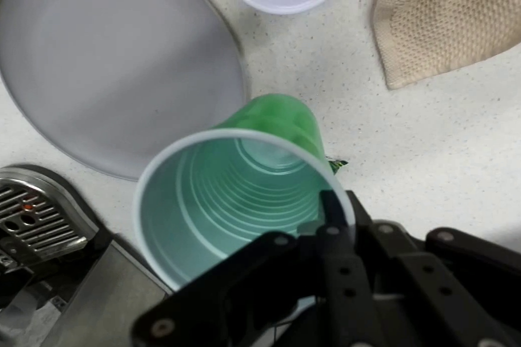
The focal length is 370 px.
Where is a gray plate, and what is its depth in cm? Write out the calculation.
Pixel: (120, 69)
Edge pixels: (8, 89), (244, 89)
Apparent size = 244 − 8 = 236 px
True size ≈ 25.2 cm
Depth = focal length × true size ÷ apparent size = 370 × 25.2 ÷ 236 = 39.5 cm
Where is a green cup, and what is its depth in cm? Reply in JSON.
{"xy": [231, 183], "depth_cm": 22.2}
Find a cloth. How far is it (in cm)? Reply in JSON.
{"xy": [438, 35], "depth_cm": 34.0}
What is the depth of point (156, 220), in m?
0.158
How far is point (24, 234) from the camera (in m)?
0.507
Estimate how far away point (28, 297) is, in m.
0.579
